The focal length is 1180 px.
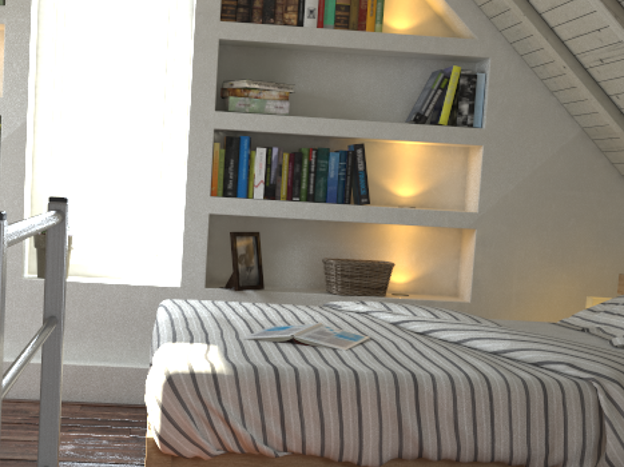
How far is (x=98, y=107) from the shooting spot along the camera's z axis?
476cm

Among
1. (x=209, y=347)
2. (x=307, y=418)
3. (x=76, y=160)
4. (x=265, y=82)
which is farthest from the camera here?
(x=76, y=160)

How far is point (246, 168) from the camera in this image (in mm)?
4521

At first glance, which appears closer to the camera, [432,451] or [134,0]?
[432,451]

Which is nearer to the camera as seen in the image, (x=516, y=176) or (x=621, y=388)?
(x=621, y=388)

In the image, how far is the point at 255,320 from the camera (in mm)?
3429

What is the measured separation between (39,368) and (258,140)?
1.24 meters

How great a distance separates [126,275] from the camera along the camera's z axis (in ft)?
15.2

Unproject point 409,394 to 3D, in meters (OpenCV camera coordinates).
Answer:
(0.22, 0.37, 2.68)

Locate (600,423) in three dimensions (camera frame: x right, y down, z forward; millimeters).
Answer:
(666, 442, 2731)

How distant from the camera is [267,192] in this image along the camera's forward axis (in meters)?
4.54

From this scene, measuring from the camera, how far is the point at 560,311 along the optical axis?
184 inches

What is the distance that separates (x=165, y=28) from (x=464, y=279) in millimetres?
1556

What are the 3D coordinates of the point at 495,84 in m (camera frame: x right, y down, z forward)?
(0.70, -0.56, 4.59)

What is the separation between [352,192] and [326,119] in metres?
0.37

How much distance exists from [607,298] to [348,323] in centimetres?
134

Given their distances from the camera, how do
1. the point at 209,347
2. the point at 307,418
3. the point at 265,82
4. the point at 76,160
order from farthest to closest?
the point at 76,160 > the point at 265,82 > the point at 209,347 > the point at 307,418

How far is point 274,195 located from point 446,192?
28.8 inches

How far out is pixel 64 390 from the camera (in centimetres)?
436

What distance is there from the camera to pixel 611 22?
11.6 feet

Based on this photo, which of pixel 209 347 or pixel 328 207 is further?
pixel 328 207

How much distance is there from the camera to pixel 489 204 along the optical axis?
15.1ft

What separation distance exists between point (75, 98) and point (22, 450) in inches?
67.1
